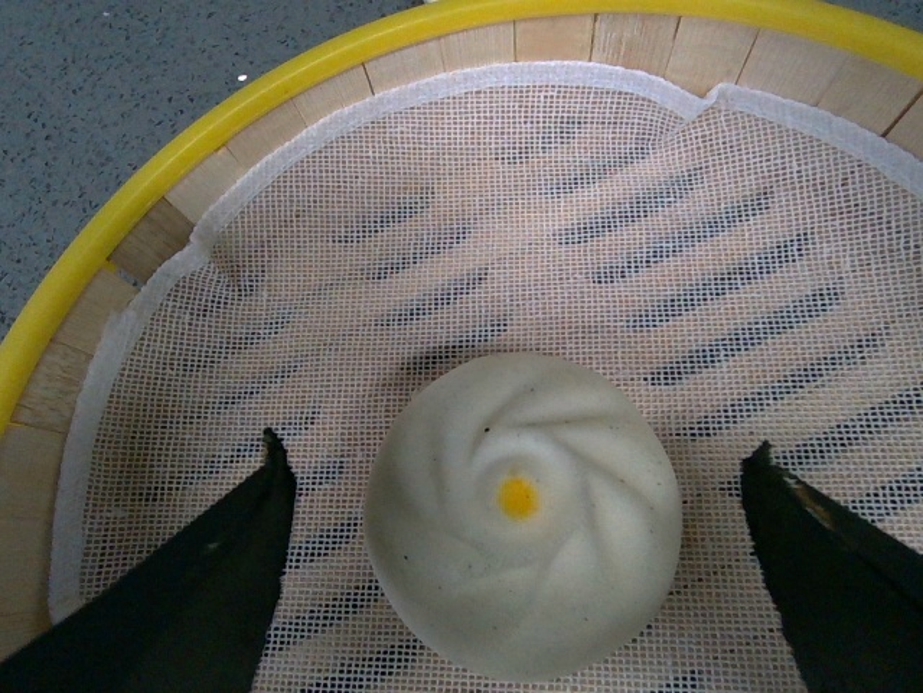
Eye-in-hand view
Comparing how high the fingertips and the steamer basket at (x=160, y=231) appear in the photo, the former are lower.
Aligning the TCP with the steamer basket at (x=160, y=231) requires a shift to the left.
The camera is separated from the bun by 0.09 metres.
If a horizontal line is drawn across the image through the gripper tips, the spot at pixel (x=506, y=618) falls below it.
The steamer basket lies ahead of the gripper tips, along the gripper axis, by 0.04 metres.
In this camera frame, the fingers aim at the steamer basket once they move up.
